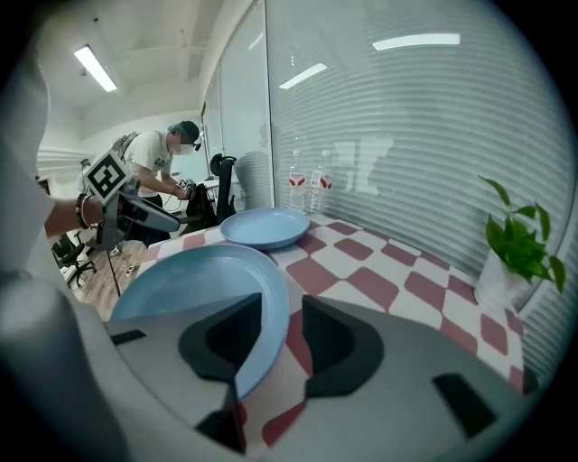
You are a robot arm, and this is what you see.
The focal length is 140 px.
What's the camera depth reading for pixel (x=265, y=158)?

76.4 centimeters

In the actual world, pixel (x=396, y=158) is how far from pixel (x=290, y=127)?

46.7 centimeters

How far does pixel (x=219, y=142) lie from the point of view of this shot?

145.2 centimeters

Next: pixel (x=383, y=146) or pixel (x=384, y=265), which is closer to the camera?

pixel (x=384, y=265)

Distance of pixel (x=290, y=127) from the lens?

53.7 centimeters

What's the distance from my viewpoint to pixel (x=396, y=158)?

27.7 centimeters

